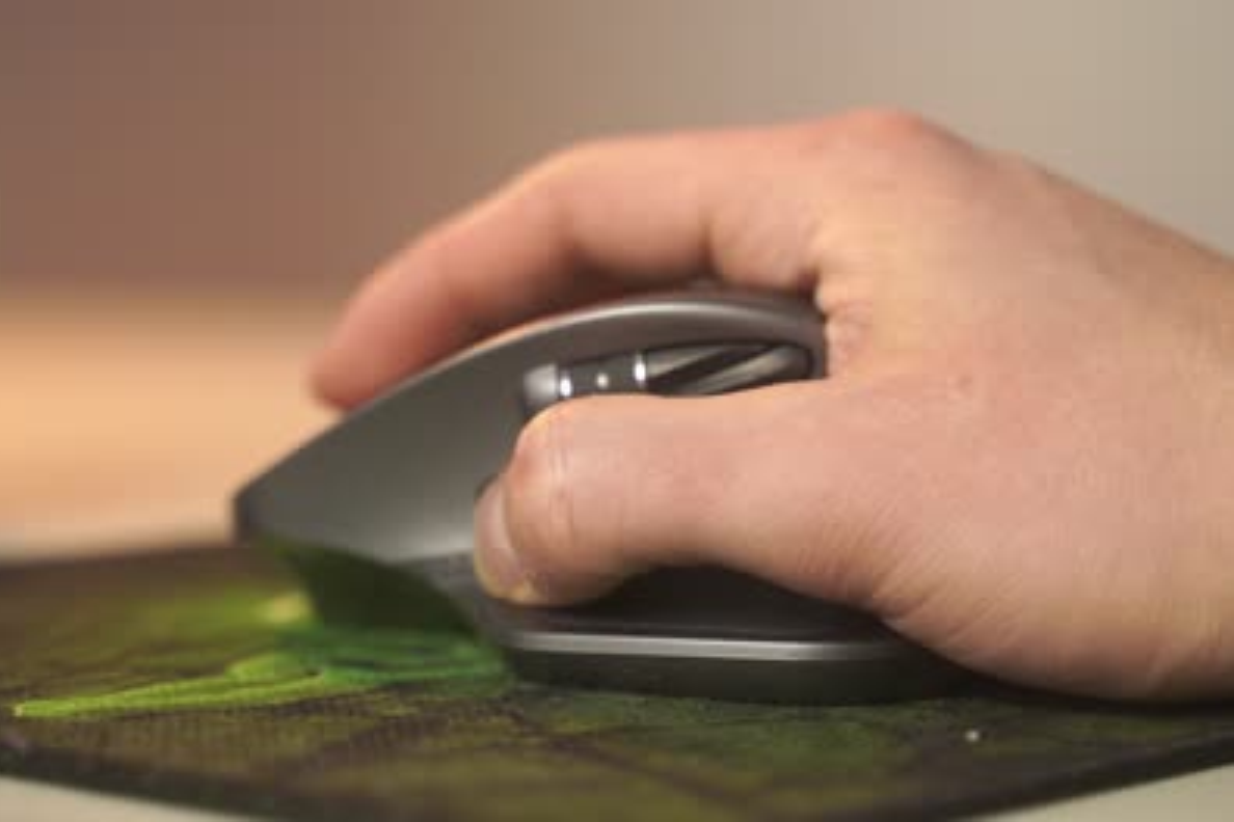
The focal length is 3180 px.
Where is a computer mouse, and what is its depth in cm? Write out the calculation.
Position in the image: (465, 434)
Endpoints: (285, 459), (951, 670)
Apparent size = √((951 − 285)² + (670 − 459)²) = 699 px
Physical size ≈ 11.3 cm
Distance = focal length × physical size / apparent size = 3180 × 11.3 / 699 = 51.4 cm
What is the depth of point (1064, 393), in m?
0.478
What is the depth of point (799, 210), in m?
0.520
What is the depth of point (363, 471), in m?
0.550
